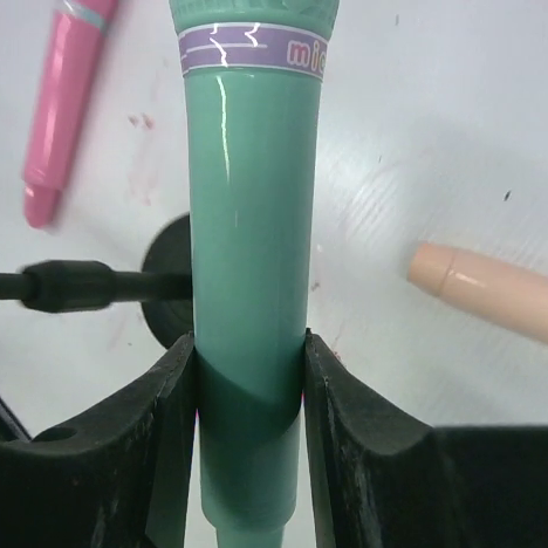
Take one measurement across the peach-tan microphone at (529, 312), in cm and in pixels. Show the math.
Actual size ≈ 3.1 cm
Endpoints: (522, 333), (544, 276)
Size in pixels = √((544 - 522)² + (333 - 276)²) = 61 px
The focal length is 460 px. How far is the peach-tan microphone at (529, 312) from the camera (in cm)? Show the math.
Depth = focal length · actual size / size in pixels = 460 · 3.1 / 61 = 23.4 cm
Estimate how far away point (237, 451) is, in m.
0.13
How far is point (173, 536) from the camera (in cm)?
9.9
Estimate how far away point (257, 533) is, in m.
0.14
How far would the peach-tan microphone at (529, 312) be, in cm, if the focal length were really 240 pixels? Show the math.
Depth = focal length · actual size / size in pixels = 240 · 3.1 / 61 = 12.2 cm
